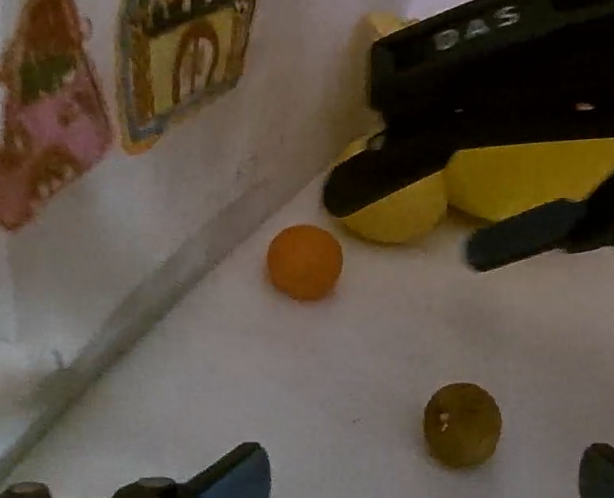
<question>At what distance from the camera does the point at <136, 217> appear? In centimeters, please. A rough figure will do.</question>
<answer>About 19 cm</answer>
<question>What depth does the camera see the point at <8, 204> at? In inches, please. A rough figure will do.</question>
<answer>About 5 in</answer>
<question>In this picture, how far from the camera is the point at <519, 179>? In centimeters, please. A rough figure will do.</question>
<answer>About 30 cm</answer>
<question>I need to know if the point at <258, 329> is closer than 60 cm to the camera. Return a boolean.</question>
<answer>True</answer>
